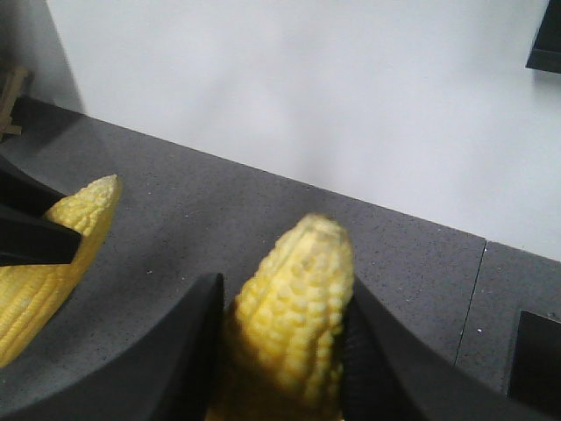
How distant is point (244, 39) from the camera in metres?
0.610

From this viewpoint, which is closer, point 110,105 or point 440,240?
point 440,240

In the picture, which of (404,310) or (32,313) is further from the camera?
(404,310)

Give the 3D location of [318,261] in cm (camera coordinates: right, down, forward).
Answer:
(0.9, 1.5, 10.1)

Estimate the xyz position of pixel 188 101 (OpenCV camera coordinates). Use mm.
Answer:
(-160, -165, 760)

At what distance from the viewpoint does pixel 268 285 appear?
10.1cm

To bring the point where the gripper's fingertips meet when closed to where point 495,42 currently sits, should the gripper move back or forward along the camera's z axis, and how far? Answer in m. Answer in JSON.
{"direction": "forward", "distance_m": 0.340}

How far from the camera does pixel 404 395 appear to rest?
0.066 m

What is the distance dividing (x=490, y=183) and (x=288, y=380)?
0.564 metres

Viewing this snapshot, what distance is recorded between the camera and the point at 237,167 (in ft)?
2.618

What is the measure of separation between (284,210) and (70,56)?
0.515 meters

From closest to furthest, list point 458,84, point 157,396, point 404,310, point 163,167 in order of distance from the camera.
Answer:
point 157,396 → point 458,84 → point 404,310 → point 163,167

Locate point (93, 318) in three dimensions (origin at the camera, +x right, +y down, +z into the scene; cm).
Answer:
(-25.5, 16.8, 59.9)

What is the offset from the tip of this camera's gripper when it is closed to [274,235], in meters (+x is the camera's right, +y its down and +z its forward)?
(-0.009, 0.032, 0.556)

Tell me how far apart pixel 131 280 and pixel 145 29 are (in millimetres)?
392

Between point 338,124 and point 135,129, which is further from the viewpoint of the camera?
point 135,129

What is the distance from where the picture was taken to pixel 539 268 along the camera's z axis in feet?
1.978

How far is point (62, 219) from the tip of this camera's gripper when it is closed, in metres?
0.199

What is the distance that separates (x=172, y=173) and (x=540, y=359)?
0.623 metres

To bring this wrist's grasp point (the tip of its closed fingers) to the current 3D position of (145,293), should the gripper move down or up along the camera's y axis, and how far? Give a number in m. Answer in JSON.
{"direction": "down", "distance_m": 0.109}

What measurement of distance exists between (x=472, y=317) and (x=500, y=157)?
20.5 cm

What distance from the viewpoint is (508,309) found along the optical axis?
56.5 centimetres

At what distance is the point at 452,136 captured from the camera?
0.559 m

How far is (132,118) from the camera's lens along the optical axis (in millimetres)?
874

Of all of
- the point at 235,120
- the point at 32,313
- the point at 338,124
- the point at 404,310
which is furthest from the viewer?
the point at 235,120

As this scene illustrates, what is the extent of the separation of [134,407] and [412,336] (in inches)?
2.03

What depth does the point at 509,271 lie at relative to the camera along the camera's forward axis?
60.3 cm
